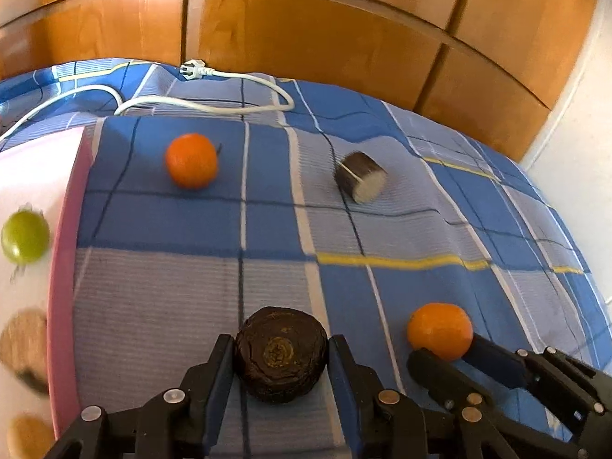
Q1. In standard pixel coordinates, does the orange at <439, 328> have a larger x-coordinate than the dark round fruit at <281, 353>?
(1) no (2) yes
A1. 2

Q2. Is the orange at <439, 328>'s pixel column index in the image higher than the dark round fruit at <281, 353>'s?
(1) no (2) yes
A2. 2

